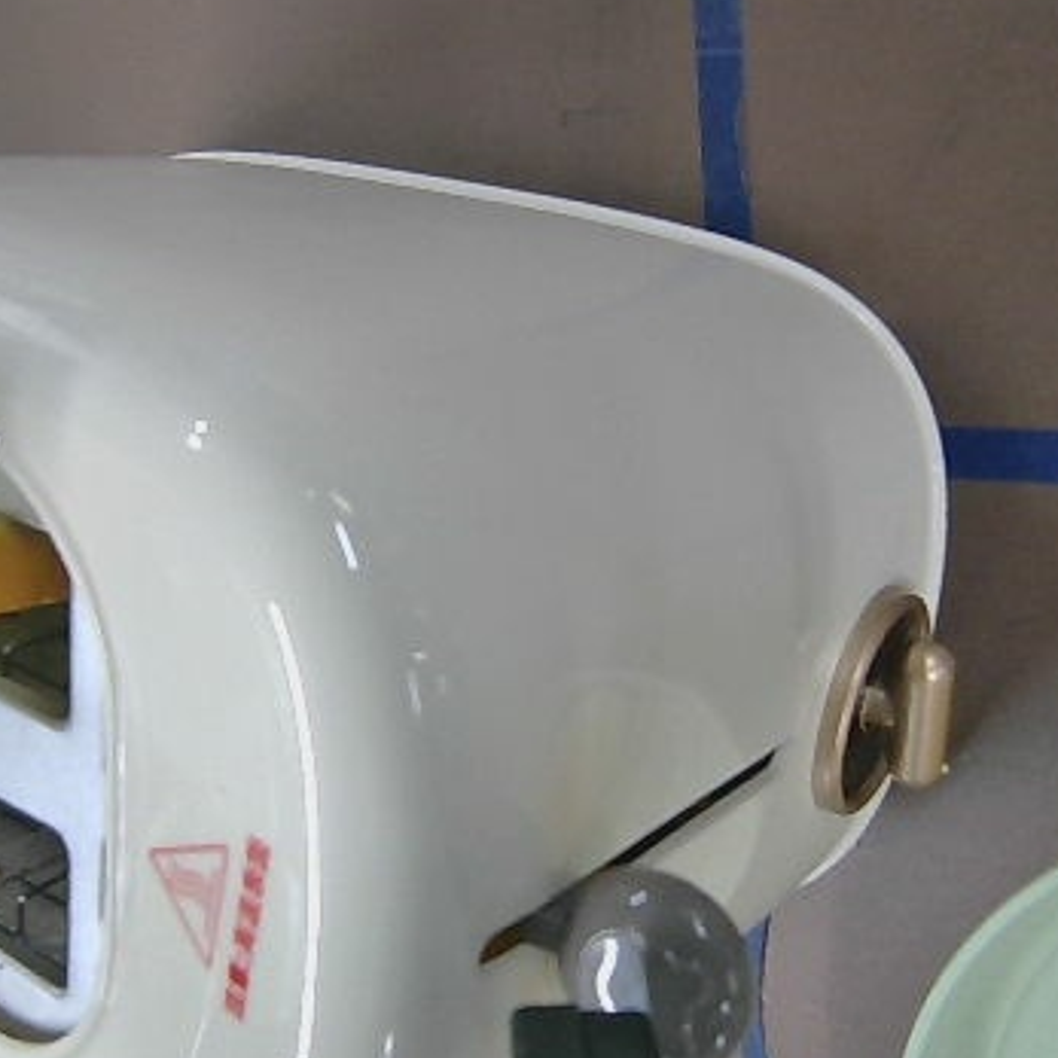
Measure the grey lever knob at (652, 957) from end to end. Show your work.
Physical size ~ 2.4 cm
Opposite edges: (570, 897), (747, 1026)
Size in pixels = sqrt((747 - 570)**2 + (1026 - 897)**2) = 219 px
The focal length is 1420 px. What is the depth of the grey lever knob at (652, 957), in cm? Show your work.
Distance from the camera = focal length * physical size / size in pixels = 1420 * 2.4 / 219 = 15.6 cm
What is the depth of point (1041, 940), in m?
0.264
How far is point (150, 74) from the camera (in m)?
0.358
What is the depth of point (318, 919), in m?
0.152
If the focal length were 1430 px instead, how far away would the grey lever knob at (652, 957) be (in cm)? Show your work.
Distance from the camera = focal length * physical size / size in pixels = 1430 * 2.4 / 219 = 15.7 cm
